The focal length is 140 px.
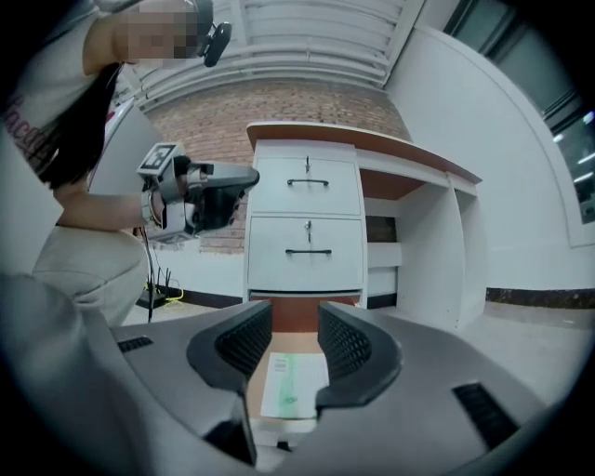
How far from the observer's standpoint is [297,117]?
1.091 metres

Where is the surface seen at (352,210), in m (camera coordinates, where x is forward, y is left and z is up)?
(0.376, -0.163, 0.067)

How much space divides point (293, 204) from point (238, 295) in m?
0.727

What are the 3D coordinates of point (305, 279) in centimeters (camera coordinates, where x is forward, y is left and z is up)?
(34.3, -2.6, -11.4)

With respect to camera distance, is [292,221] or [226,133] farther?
[226,133]

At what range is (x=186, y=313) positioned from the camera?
629 millimetres

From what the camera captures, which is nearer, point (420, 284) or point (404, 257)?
point (420, 284)

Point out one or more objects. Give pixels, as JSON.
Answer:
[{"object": "green-and-white paper", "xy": [295, 386]}]

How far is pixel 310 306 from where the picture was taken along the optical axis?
1.152ft

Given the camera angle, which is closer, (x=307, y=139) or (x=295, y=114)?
(x=307, y=139)

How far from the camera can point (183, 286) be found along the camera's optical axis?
31.30 inches

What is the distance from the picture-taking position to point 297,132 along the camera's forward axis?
37.9cm

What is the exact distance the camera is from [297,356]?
27.0 centimetres

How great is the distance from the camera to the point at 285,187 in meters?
0.381

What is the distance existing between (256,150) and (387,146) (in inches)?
17.72

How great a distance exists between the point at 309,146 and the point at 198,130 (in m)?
1.440

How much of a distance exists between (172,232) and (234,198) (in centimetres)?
10.9

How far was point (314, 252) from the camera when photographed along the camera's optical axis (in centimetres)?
34.1
